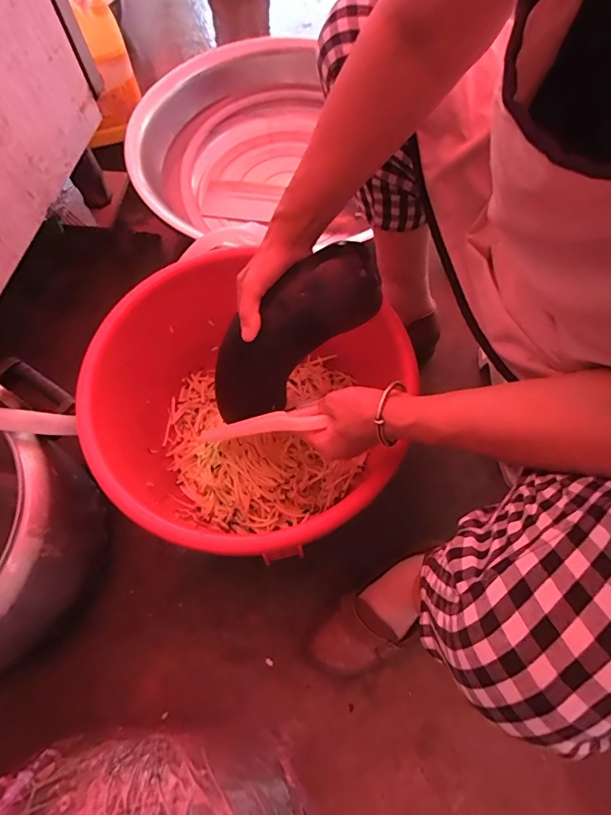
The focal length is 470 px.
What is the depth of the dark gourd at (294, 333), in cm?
54.2
